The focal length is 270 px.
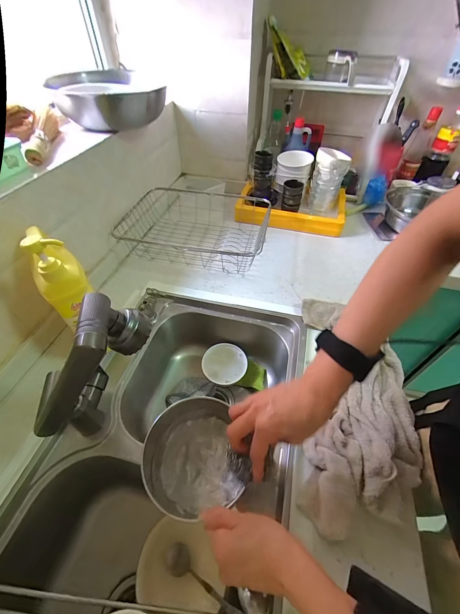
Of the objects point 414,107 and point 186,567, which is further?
point 414,107

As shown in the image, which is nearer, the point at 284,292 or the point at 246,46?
the point at 284,292

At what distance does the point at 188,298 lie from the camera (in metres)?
0.641

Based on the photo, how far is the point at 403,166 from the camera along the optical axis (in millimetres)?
988

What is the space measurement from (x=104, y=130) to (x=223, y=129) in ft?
1.485

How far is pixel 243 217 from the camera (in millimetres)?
877

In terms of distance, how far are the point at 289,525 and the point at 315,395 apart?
214 millimetres

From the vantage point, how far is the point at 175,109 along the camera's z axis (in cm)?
83.7

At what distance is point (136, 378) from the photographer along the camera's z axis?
67.5cm

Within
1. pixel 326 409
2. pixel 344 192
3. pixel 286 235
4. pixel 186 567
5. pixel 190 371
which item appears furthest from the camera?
pixel 344 192

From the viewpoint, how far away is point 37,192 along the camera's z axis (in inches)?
19.09

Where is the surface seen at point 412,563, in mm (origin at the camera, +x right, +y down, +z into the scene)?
(229, 321, 335)

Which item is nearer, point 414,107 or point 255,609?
point 255,609

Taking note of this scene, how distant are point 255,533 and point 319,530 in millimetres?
141

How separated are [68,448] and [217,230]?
2.146 ft

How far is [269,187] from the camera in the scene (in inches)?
32.49

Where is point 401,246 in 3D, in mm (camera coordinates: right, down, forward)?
(176, -62, 273)

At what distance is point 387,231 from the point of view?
85.6 cm

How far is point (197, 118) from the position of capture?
0.916 meters

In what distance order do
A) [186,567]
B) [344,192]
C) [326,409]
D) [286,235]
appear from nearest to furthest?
[326,409], [186,567], [286,235], [344,192]

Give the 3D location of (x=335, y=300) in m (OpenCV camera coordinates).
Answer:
(0.256, -0.017, 0.649)

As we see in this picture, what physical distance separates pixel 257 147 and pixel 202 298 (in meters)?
0.648

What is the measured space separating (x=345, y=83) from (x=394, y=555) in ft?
3.833
